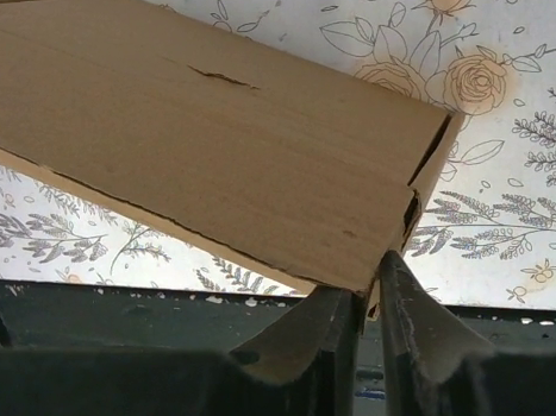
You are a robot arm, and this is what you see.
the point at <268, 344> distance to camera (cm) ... 8.4
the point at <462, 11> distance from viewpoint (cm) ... 20.0
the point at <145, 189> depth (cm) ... 13.3
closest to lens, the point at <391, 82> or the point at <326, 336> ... point at <326, 336>
